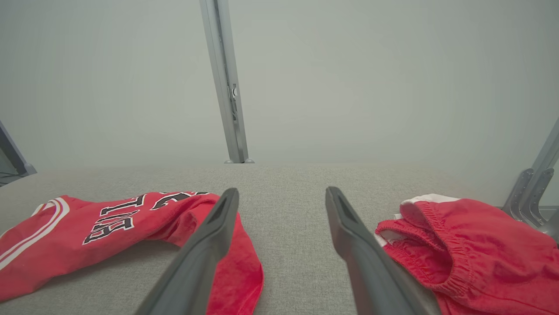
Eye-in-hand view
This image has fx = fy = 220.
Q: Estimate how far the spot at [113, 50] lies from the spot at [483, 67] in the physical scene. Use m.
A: A string stretched from the spot at [483, 67] to the spot at [113, 50] would measure 1.070 m.
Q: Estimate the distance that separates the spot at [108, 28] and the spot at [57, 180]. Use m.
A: Measured point to point, the spot at [108, 28] and the spot at [57, 180] are 0.473 m apart.
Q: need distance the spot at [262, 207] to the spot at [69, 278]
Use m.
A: The spot at [262, 207] and the spot at [69, 278] are 0.244 m apart.
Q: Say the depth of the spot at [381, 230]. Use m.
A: The spot at [381, 230] has a depth from the camera of 0.251 m.
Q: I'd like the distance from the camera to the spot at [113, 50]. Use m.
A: Along the camera's viewing axis, the spot at [113, 50] is 0.647 m out.
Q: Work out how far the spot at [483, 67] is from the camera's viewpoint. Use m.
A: From the viewpoint of this photo, the spot at [483, 67] is 0.547 m away.
